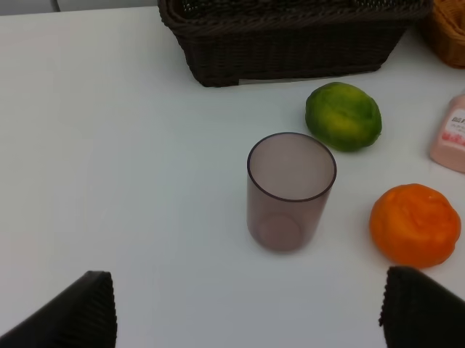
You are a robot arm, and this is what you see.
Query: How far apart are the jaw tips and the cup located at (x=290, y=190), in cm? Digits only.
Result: 24.2
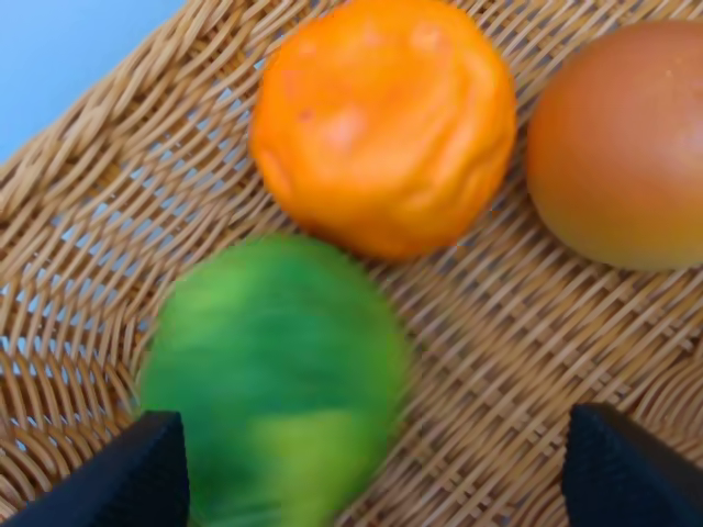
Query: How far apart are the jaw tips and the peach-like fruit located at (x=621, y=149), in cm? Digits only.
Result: 8.6
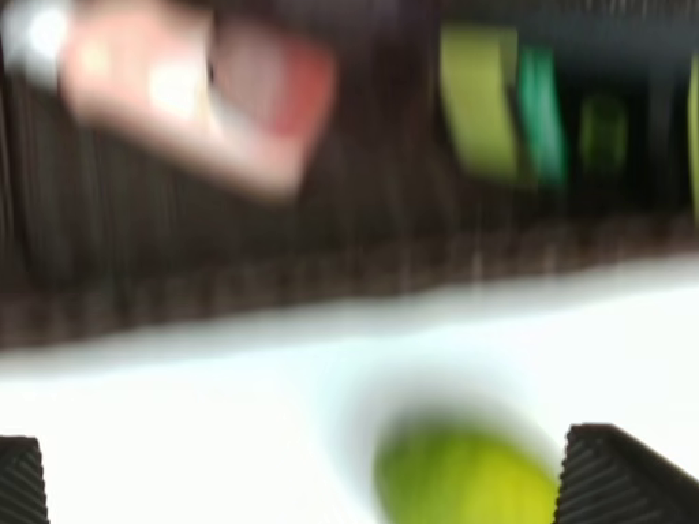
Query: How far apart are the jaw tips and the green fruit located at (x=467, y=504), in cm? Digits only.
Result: 14.5
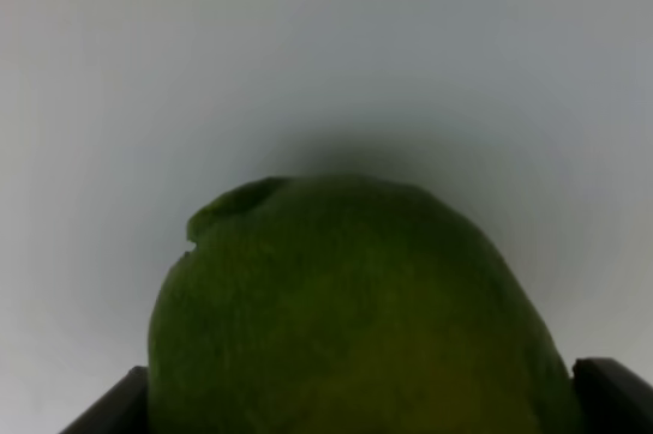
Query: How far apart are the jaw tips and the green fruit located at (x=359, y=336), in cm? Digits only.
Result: 4.0
